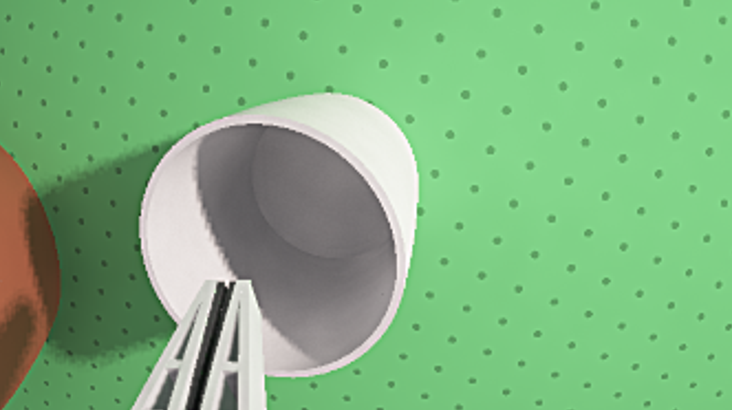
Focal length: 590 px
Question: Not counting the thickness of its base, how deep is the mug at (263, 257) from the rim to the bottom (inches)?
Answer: 3 inches

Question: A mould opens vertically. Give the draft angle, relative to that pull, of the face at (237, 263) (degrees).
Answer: 3 degrees

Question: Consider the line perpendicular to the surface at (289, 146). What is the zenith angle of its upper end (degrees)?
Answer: 0 degrees

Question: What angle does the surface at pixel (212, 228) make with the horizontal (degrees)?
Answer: 87 degrees

